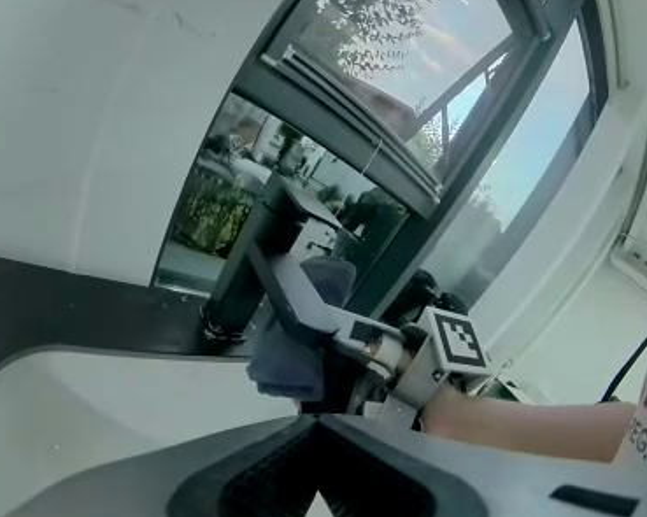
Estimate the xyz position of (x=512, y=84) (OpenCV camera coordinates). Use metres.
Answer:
(0.677, -0.640, 0.767)

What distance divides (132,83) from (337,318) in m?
0.289

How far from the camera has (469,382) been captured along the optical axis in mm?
207

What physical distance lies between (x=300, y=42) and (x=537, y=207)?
62.15 inches

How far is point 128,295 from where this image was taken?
247mm

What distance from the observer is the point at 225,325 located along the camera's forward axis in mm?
277

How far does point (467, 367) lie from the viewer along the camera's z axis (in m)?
0.199

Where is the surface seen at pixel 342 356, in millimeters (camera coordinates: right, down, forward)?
(17, 82, 212)

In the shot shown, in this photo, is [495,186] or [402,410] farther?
[495,186]

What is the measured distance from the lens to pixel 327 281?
0.820ft

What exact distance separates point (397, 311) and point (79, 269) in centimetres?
139.2

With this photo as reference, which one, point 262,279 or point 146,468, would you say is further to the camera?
point 262,279

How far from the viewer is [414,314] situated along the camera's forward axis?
54.89 inches

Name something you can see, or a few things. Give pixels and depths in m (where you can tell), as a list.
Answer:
- cloth [288,347]
- faucet [263,260]: 0.223 m

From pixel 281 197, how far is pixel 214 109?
0.407ft

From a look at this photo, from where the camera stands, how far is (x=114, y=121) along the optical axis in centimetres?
20.2

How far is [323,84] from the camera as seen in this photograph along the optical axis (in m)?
0.543

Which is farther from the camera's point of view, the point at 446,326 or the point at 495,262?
the point at 495,262
